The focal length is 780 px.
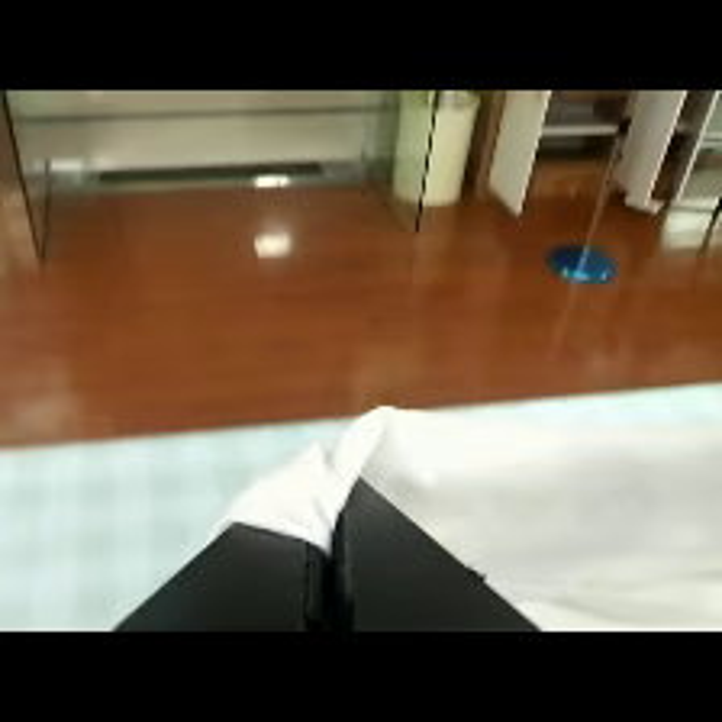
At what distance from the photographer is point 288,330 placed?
2.630 m

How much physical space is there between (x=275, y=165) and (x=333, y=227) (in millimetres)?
530

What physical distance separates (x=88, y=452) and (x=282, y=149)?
2.741m

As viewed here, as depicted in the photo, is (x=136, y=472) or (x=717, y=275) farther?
(x=717, y=275)

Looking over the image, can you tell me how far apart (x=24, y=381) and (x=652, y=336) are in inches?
82.40

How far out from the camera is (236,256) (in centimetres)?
297.0

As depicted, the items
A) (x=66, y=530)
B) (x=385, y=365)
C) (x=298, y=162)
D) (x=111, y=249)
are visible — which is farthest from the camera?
(x=298, y=162)

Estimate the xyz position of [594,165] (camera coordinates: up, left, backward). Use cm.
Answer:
(91.2, -113.4, -339.5)

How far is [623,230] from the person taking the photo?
3.282m

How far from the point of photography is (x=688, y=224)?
11.048 feet

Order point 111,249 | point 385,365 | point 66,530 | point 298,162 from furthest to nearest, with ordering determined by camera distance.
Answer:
1. point 298,162
2. point 111,249
3. point 385,365
4. point 66,530

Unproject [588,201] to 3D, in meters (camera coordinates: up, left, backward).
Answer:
(0.773, -1.132, -3.474)

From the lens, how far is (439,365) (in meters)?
2.520

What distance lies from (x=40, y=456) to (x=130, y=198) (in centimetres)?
257.1

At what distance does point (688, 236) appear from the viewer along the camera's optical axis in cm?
327.3

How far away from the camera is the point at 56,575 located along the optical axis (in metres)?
0.790

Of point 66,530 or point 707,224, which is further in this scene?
point 707,224

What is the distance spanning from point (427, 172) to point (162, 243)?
1121 mm

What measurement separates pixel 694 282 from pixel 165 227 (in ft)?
6.848

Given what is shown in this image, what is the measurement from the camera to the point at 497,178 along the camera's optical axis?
3.310 m

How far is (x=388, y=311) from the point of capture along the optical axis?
2745mm

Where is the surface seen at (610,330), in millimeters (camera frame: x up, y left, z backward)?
(152, -967, -2726)

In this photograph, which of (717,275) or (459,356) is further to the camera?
(717,275)
